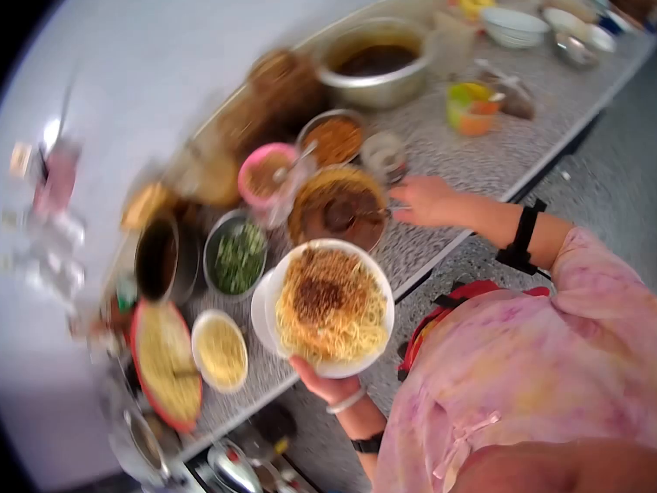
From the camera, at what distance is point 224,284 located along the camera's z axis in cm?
63.0

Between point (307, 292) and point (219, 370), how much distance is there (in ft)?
1.326

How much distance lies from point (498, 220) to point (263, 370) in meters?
0.598

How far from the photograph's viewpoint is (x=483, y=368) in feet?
0.637

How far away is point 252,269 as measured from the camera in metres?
0.630

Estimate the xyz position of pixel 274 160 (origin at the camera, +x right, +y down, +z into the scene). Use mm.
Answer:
(-127, -191, 574)

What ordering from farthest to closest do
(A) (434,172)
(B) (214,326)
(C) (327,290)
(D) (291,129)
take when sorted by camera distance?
(D) (291,129), (B) (214,326), (A) (434,172), (C) (327,290)

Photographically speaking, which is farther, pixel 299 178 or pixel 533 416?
pixel 299 178

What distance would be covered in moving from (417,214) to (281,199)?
28.9 centimetres

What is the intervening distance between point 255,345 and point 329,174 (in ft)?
1.436

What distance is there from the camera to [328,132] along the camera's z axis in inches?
23.71

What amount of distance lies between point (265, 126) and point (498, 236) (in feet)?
1.749

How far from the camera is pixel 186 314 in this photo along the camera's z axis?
28.09 inches

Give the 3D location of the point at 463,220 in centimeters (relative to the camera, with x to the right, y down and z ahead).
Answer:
(17.5, -3.6, 31.9)

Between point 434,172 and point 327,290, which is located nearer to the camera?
point 327,290

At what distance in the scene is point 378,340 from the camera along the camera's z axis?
33.9 centimetres

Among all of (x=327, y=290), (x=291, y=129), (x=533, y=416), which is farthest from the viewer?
(x=291, y=129)

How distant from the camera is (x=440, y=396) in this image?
21.8cm

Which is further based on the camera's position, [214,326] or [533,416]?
[214,326]

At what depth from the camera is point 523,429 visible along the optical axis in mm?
116

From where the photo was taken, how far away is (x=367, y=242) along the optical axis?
1.699 ft

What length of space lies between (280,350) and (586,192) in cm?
168.4

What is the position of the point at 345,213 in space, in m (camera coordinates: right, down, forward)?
(0.034, -0.066, 0.545)
